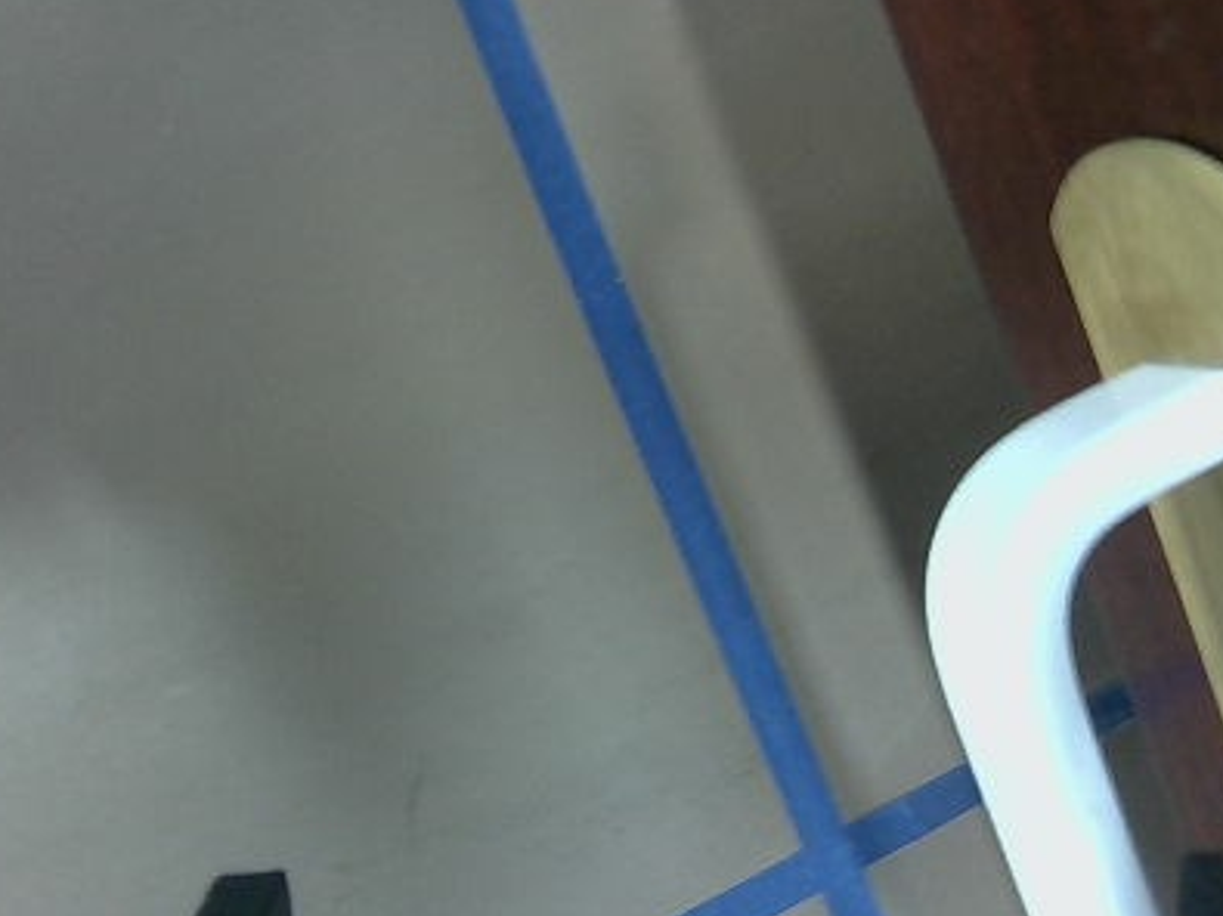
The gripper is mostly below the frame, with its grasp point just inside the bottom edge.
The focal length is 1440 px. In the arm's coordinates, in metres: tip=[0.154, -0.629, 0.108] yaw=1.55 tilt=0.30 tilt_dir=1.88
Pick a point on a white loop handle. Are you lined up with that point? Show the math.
White loop handle: at (1079, 468)
Spot straight below the gripper: (509, 679)
Offset right in the picture ≈ 0.024 m
Offset up in the picture ≈ 0.050 m
Picture right, in the arm's axes = (cos(yaw), sin(yaw)) = (cos(1.55), sin(1.55)) = (0.021, 1.000)
Picture up, in the arm's axes = (-sin(yaw), cos(yaw)) = (-1.000, 0.021)
Move = offset right * picture right + offset up * picture up = 0.024 * (0.021, 1.000) + 0.050 * (-1.000, 0.021) = (-0.049, 0.025) m
New position = tip + move = (0.154, -0.629) + (-0.049, 0.025) = (0.105, -0.604) m
Length of the move = sqrt((-0.049)^2 + 0.025^2) = 0.055 m
Lined up (within 0.02 m)? 0.055 >= 0.02, so no
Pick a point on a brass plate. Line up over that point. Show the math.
Brass plate: at (1175, 252)
Spot straight below the gripper: (509, 679)
Offset right in the picture ≈ 0.036 m
Offset up in the picture ≈ 0.070 m
Picture right, in the arm's axes = (cos(yaw), sin(yaw)) = (cos(1.55), sin(1.55)) = (0.021, 1.000)
Picture up, in the arm's axes = (-sin(yaw), cos(yaw)) = (-1.000, 0.021)
Move = offset right * picture right + offset up * picture up = 0.036 * (0.021, 1.000) + 0.070 * (-1.000, 0.021) = (-0.069, 0.037) m
New position = tip + move = (0.154, -0.629) + (-0.069, 0.037) = (0.085, -0.592) m
Length of the move = sqrt((-0.069)^2 + 0.037^2) = 0.078 m
Lined up before moving (within 0.02 m)? 0.078 >= 0.02, so no
